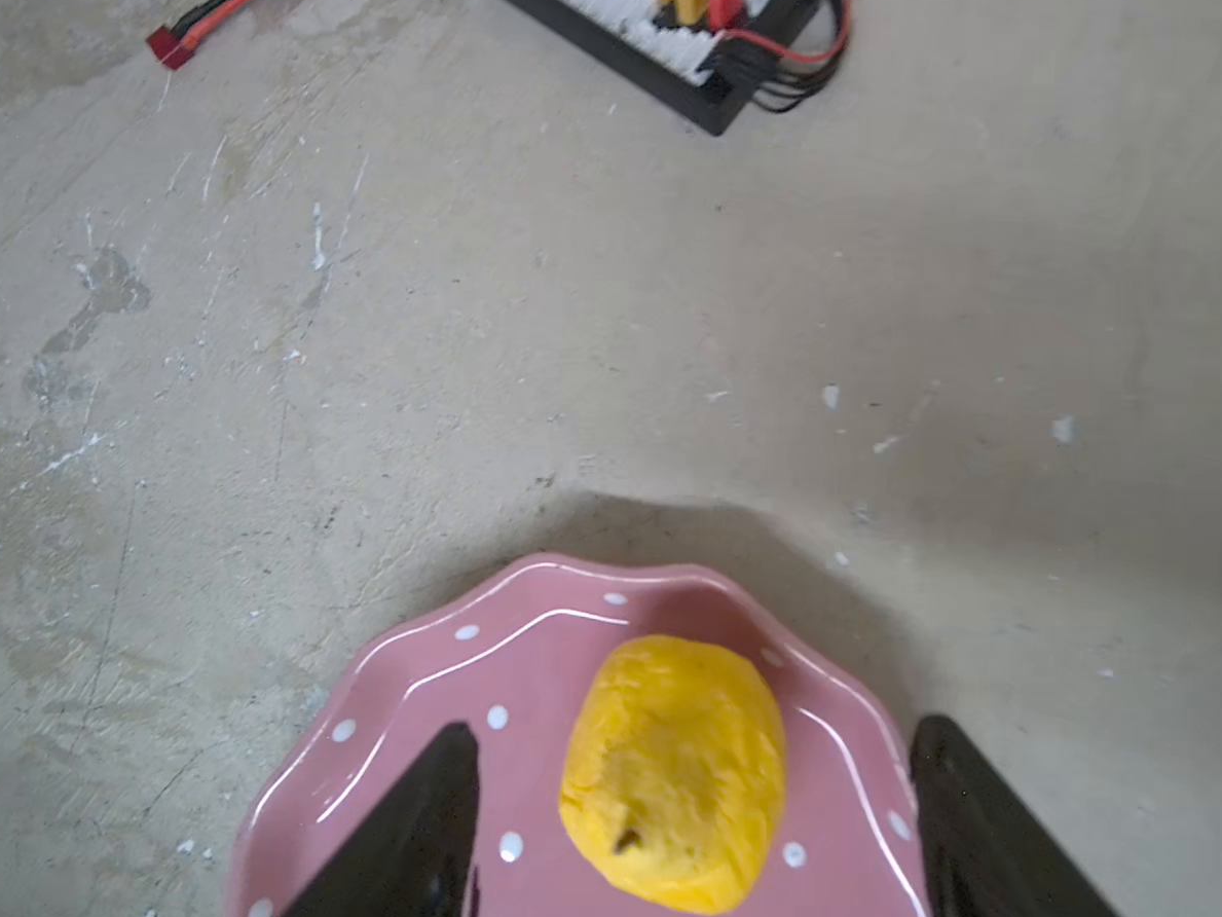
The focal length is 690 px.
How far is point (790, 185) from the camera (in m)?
0.25
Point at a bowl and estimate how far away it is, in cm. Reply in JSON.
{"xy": [413, 696], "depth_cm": 20.2}
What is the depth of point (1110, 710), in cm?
19.5
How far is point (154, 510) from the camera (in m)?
0.24
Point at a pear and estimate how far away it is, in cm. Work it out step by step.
Pixel: (674, 773)
Endpoints: (572, 732), (784, 810)
Size in pixels = √((784 - 572)² + (810 - 732)²) = 226 px
True size ≈ 5.1 cm
Depth = focal length · true size / size in pixels = 690 · 5.1 / 226 = 15.6 cm
